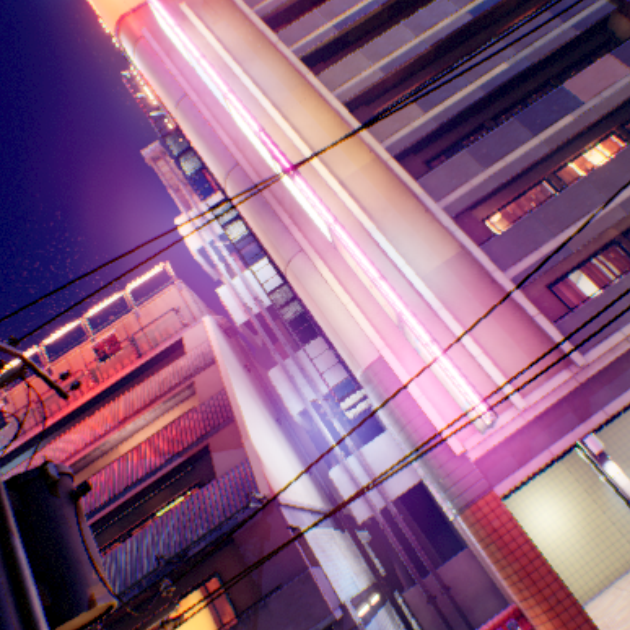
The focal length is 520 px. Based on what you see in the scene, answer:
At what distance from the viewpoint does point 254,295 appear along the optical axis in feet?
72.2

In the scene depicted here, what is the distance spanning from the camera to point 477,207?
57.4ft

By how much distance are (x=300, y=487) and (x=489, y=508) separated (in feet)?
22.1

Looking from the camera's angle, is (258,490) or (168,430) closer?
(258,490)

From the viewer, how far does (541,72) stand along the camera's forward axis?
19.1 meters

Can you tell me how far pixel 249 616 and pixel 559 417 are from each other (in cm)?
908

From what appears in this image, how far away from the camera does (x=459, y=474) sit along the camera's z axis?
524 inches

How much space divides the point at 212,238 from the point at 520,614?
1862 cm

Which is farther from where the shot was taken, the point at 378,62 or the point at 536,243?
the point at 378,62

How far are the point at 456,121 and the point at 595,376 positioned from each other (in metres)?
10.4

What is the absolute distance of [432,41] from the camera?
19.0 metres

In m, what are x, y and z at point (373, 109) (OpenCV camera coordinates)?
(2.29, -7.98, 20.12)

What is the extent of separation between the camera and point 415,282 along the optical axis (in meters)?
15.3

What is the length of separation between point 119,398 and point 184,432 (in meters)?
5.49

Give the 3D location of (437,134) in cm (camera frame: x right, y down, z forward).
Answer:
(444, -657, 1872)

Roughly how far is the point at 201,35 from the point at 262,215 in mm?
9888

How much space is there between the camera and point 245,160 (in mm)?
18528

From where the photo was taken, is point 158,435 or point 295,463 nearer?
point 158,435

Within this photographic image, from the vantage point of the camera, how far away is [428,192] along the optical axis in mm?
16549

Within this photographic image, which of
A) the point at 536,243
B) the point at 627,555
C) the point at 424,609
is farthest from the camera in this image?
the point at 627,555

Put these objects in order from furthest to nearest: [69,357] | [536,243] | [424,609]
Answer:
[69,357] → [424,609] → [536,243]

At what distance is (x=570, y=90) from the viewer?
1688cm

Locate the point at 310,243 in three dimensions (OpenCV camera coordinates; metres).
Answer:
(-0.15, -2.34, 16.98)
